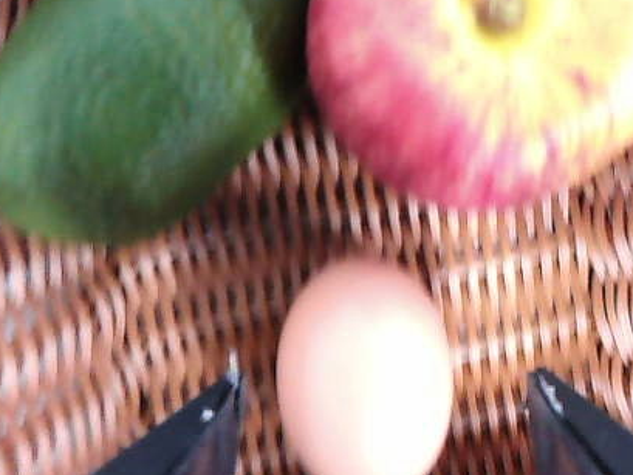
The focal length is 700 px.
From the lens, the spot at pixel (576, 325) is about 7.4 inches away.
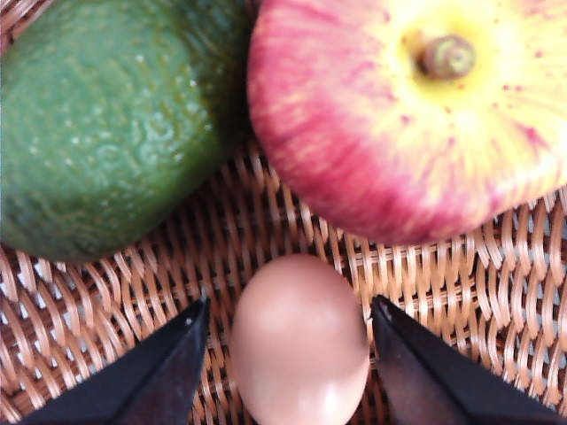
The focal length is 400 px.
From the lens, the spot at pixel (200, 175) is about 4.0 inches away.
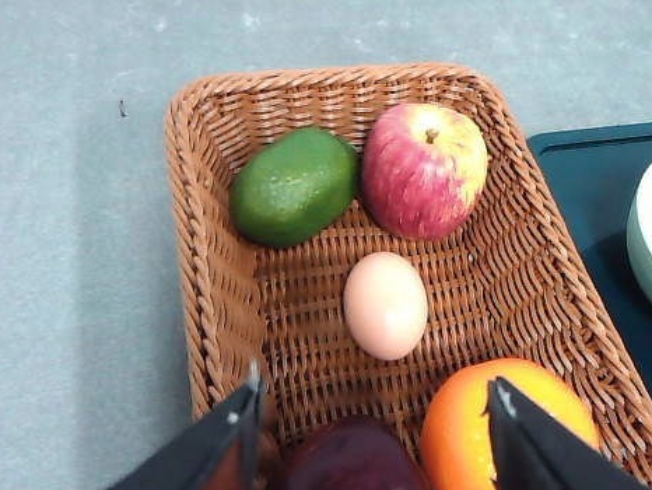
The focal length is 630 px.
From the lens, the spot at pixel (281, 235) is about 13.6 inches away.
